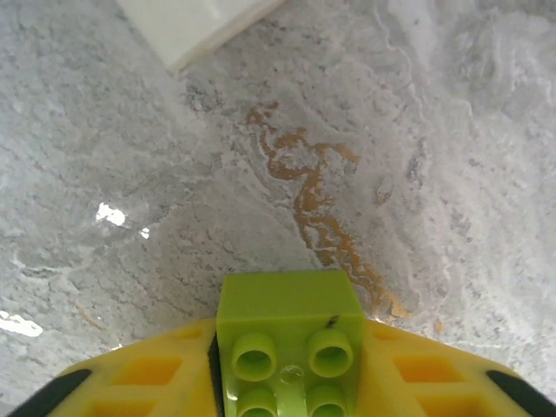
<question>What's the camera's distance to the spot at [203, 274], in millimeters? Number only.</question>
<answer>88</answer>
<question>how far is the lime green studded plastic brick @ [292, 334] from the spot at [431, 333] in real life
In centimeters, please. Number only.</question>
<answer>5.0</answer>
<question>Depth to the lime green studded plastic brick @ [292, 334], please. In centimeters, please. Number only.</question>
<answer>7.4</answer>
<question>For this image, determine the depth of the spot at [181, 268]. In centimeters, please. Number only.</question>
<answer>8.7</answer>
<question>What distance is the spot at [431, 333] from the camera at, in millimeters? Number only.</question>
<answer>100</answer>
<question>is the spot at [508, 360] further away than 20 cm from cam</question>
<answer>no</answer>
